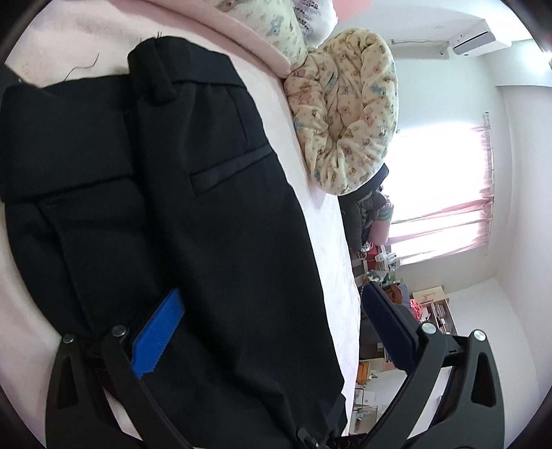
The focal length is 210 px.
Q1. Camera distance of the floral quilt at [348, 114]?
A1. Estimated at 0.512 meters.

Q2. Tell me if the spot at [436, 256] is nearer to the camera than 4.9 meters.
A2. Yep

